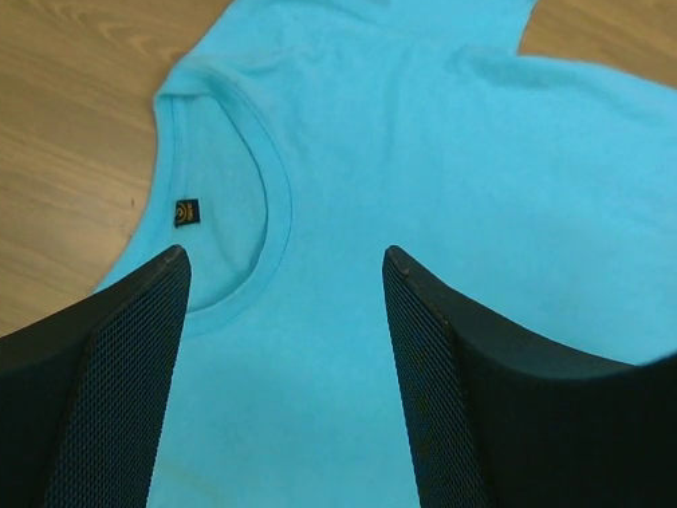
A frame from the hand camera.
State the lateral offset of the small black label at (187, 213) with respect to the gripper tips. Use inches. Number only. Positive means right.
-2.8
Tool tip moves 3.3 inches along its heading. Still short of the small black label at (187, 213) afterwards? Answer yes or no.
yes
